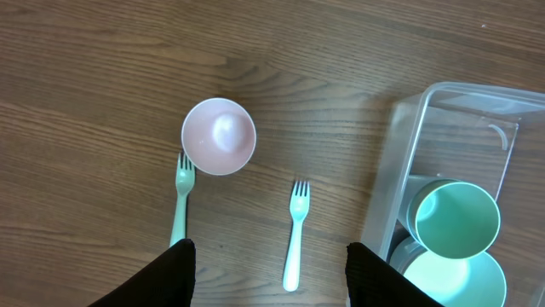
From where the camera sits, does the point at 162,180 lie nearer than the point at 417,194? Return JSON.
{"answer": false}
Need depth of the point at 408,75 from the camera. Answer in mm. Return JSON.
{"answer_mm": 345}
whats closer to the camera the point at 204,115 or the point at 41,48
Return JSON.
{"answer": "point at 204,115"}
